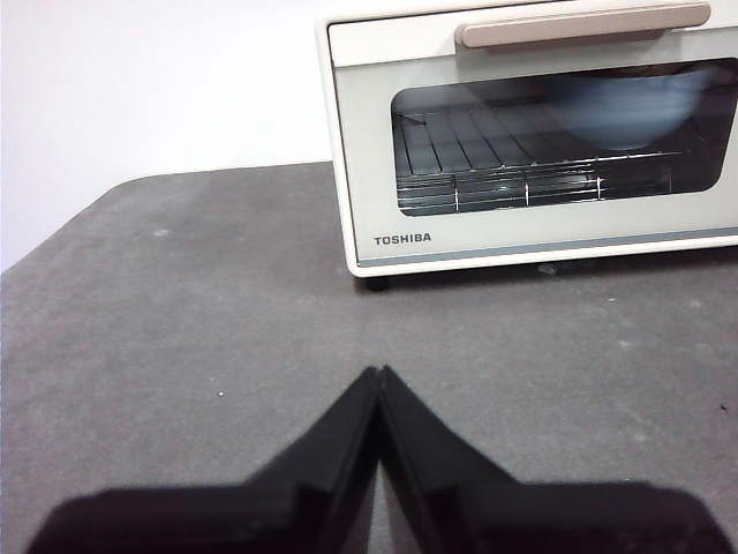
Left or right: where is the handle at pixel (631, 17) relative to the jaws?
Right.
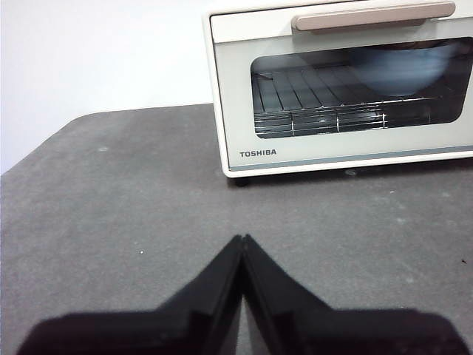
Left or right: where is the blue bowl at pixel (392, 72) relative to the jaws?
Right.
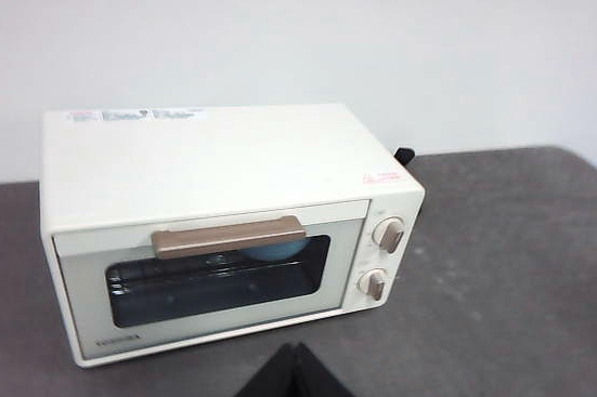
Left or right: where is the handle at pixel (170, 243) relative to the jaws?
Left.
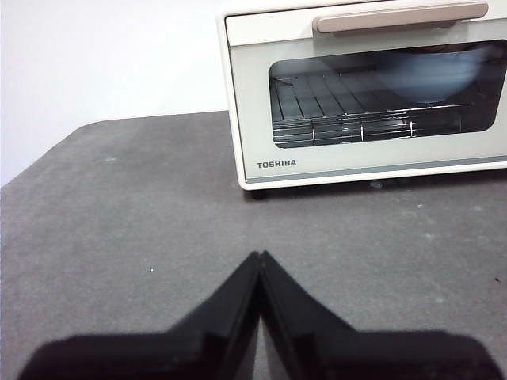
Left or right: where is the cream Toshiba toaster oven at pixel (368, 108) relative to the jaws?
Right.
